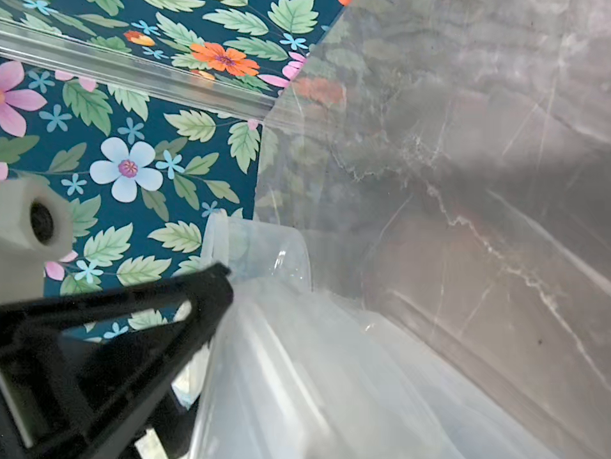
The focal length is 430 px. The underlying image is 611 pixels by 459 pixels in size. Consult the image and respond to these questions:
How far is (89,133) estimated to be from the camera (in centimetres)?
69.9

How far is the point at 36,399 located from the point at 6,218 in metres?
0.07

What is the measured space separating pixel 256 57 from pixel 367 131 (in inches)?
13.94

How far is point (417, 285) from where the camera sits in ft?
0.67

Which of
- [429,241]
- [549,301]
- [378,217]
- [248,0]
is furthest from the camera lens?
[248,0]

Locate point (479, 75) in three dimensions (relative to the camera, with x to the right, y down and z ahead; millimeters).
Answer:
(76, -62, 177)

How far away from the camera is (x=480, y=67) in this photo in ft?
0.58

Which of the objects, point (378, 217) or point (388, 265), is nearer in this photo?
point (388, 265)

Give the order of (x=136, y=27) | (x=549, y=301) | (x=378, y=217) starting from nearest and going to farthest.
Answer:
(x=549, y=301) → (x=378, y=217) → (x=136, y=27)

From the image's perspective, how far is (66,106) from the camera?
0.69m

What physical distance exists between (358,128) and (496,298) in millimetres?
180

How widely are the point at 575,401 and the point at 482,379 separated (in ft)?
0.14

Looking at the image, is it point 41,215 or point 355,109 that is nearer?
point 41,215

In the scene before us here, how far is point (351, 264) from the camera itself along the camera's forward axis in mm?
286

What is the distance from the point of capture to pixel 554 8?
14.0cm

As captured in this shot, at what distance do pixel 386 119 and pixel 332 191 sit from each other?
0.286ft

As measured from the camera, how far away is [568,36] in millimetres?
133

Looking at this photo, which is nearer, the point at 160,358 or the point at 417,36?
the point at 160,358

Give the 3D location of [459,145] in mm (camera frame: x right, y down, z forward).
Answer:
(70, -35, 185)

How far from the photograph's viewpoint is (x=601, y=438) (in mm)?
103

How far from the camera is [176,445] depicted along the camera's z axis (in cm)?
22.1

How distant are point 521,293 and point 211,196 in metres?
0.65

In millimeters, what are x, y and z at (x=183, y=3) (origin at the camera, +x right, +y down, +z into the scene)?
(-122, -225, 508)
